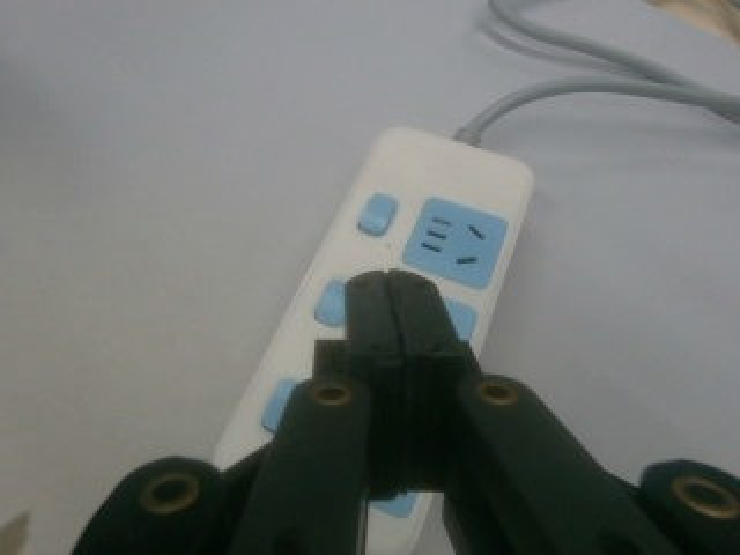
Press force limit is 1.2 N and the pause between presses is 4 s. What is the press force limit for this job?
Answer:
1.2 N
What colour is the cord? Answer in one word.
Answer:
Grey
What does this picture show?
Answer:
A dark robot gripper is held above a white power strip with blue parts and a grey cord, lying on a pale surface.
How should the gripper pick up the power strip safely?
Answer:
Grip its sides, not the cord.
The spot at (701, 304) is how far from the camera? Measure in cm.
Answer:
~22.5 cm.
